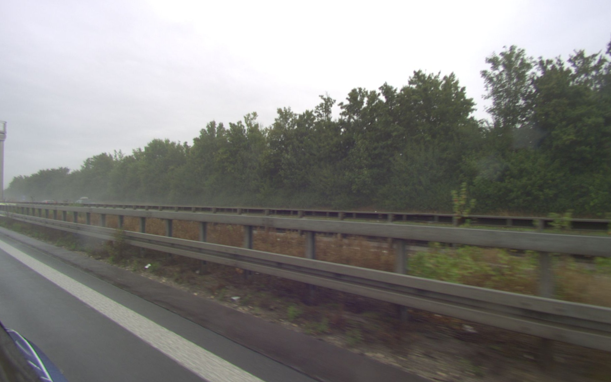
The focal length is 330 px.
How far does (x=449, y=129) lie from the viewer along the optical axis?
30336 mm

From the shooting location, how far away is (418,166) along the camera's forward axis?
93.8 ft

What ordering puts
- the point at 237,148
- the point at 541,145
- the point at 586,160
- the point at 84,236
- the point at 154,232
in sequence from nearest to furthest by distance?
the point at 154,232, the point at 84,236, the point at 586,160, the point at 541,145, the point at 237,148

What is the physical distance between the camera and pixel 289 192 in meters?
39.7

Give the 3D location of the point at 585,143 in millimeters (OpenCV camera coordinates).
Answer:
(18967, -3113, 22858)

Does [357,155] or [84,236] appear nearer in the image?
[84,236]

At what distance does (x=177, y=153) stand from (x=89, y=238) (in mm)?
56928

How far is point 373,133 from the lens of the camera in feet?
110

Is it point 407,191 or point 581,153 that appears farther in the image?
point 407,191

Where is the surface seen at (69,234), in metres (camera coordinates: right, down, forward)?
(-8.70, 1.57, 12.29)

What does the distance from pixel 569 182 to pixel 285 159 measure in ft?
98.0

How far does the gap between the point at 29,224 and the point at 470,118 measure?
34790mm

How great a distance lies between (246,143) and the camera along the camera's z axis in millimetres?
47769

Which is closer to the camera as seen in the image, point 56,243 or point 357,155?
point 56,243

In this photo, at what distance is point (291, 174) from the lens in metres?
39.6

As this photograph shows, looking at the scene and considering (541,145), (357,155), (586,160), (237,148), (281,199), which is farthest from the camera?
(237,148)

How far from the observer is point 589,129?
22729 mm

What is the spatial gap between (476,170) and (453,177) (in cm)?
353

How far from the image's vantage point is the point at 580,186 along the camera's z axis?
72.8ft

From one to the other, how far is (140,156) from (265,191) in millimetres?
34216

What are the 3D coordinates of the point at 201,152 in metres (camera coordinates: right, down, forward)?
(-16.89, -6.08, 54.28)

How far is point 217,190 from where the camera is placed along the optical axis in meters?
49.6

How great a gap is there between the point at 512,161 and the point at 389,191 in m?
10.2
